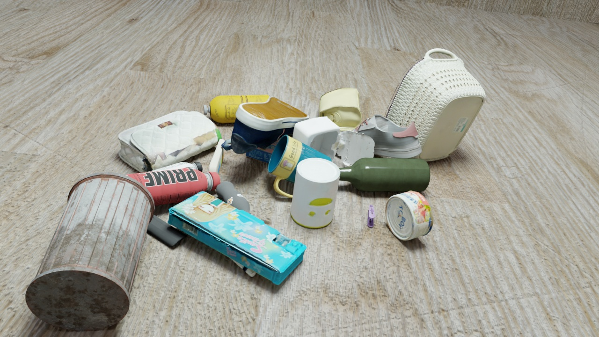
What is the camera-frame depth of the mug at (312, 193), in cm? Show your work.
Opposite edges: (319, 158), (309, 228)
Actual size across the line of sight ≈ 13.2 cm
Size in the image = √((319 - 309)² + (228 - 158)²) = 71 px
Focal length ≈ 430 px
Depth = focal length × actual size / size in the image = 430 × 13.2 / 71 = 79.9 cm
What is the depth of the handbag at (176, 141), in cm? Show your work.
Opposite edges: (120, 158), (214, 123)
Actual size across the line of sight ≈ 21.8 cm
Size in the image = √((214 - 120)² + (158 - 123)²) = 100 px
Depth = focal length × actual size / size in the image = 430 × 21.8 / 100 = 93.7 cm
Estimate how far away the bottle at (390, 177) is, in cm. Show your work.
Opposite edges: (340, 174), (430, 175)
Actual size across the line of sight ≈ 18.9 cm
Size in the image = √((430 - 340)² + (175 - 174)²) = 90 px
Depth = focal length × actual size / size in the image = 430 × 18.9 / 90 = 90.3 cm
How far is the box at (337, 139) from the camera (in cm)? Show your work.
Opposite edges: (298, 122), (372, 157)
Actual size across the line of sight ≈ 18.2 cm
Size in the image = √((372 - 298)² + (157 - 122)²) = 82 px
Depth = focal length × actual size / size in the image = 430 × 18.2 / 82 = 95.4 cm
